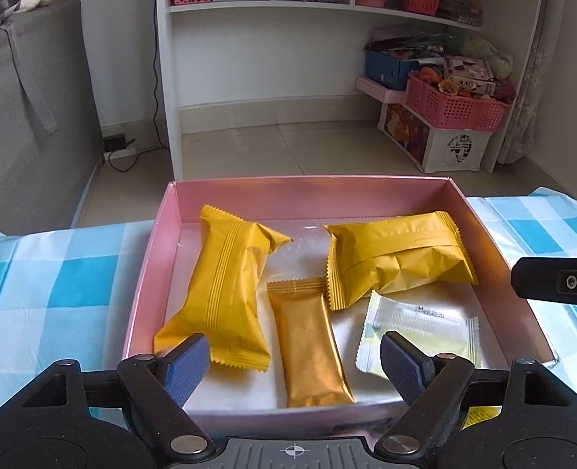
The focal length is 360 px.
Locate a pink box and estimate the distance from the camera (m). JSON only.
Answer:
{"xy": [310, 186], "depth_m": 0.297}

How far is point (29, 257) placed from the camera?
10.43 inches

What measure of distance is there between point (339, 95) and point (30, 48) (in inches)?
38.74

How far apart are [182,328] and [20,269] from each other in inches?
7.19

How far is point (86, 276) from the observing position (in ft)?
0.842

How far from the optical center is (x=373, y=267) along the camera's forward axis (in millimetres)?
235

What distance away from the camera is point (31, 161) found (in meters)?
0.498

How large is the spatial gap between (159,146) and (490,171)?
1054mm

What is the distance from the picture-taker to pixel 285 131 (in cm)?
116.1

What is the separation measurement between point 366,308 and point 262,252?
3.26 inches

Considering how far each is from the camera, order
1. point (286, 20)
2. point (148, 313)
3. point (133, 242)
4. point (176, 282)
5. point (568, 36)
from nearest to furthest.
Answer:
point (148, 313)
point (176, 282)
point (133, 242)
point (568, 36)
point (286, 20)

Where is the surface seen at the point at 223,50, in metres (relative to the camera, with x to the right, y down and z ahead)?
(-0.199, -0.564, 0.992)

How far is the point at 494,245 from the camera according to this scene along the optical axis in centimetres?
23.6

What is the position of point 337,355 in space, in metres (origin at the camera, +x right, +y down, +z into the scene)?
(0.029, 0.072, 0.205)

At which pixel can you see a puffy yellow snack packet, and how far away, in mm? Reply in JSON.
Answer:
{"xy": [397, 256], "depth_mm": 238}

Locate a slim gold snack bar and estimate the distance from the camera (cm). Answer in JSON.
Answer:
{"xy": [313, 348], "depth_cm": 20.9}

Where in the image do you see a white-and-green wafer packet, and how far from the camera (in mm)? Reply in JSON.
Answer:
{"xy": [422, 334], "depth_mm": 218}

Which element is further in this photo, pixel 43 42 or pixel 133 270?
pixel 43 42

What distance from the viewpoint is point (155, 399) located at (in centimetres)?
7.3

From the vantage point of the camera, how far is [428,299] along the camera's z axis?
0.828 ft

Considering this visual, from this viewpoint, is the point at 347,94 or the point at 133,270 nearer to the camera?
the point at 133,270

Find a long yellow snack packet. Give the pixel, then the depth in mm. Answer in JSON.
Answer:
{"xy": [228, 285], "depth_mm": 208}
